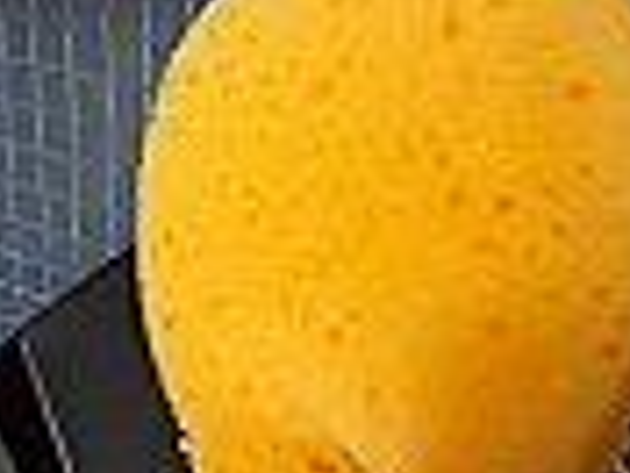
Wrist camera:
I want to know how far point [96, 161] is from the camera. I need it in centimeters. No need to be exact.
73

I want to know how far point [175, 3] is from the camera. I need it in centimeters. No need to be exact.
63

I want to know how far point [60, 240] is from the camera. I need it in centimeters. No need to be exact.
80

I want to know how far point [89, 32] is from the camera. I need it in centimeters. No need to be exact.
68

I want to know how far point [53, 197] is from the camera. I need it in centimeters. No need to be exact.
78

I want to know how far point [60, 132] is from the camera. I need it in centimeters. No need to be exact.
74

